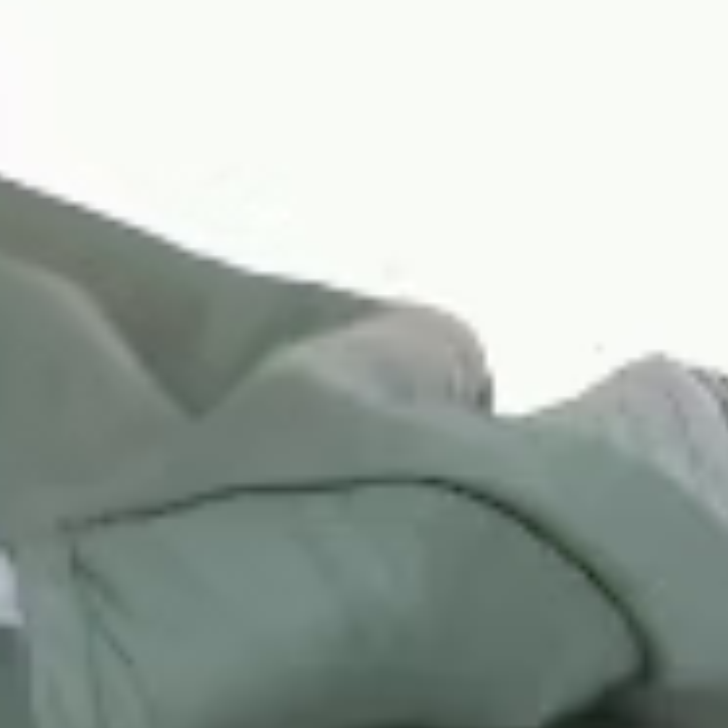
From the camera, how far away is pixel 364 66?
0.46 meters

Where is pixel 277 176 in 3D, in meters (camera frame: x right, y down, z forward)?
(-0.022, -0.046, 0.456)

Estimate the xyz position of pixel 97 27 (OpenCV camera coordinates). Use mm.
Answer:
(-67, -85, 467)

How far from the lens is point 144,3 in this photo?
0.47 metres

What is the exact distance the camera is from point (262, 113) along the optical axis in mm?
459

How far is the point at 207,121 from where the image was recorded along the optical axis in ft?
1.51

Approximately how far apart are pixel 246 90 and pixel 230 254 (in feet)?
0.13

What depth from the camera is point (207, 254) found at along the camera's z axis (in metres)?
0.46

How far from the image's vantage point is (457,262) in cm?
44.8

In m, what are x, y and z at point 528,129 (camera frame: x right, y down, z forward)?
(0.037, -0.054, 0.449)

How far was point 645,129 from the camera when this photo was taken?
0.45 meters

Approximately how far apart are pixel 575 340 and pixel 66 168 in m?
0.13

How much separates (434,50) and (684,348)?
0.304 feet

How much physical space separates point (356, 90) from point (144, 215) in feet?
0.20

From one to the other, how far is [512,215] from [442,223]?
0.054 ft

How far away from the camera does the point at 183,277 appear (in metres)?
0.46

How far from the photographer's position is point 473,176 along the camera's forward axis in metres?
0.45
